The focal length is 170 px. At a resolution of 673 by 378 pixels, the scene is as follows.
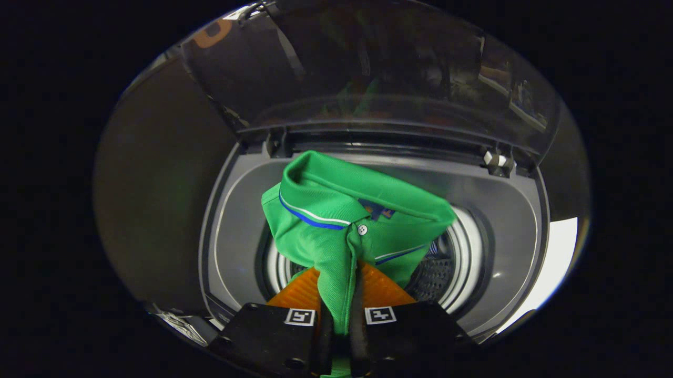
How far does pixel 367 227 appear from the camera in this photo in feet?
0.464

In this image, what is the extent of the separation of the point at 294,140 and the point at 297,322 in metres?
0.180

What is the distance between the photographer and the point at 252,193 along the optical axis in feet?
0.544

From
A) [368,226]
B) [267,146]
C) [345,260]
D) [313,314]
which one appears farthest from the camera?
[267,146]

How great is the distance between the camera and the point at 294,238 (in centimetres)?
14.5

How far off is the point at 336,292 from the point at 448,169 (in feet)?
0.471

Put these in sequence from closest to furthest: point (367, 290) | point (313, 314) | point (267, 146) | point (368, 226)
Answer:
1. point (313, 314)
2. point (367, 290)
3. point (368, 226)
4. point (267, 146)

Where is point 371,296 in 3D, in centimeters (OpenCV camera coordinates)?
(1.9, 7.0, 8.7)

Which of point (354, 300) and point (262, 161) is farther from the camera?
point (262, 161)

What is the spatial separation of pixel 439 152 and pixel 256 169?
0.600 feet

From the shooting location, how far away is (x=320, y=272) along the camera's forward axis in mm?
110

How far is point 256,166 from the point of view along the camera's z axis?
16.4 cm

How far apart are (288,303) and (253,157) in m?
0.170

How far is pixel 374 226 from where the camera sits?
0.466ft

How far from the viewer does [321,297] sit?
86 millimetres

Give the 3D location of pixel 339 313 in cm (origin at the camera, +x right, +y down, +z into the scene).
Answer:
(-0.1, 7.4, 7.3)

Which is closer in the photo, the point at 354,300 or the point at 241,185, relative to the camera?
the point at 354,300

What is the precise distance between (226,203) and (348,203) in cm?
12.0

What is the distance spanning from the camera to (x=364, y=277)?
0.108m

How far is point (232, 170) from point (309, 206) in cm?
11.3

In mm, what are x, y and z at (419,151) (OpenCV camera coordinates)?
(74, -48, 144)

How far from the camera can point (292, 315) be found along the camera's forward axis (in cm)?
6.1

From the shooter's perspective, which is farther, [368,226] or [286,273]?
[286,273]
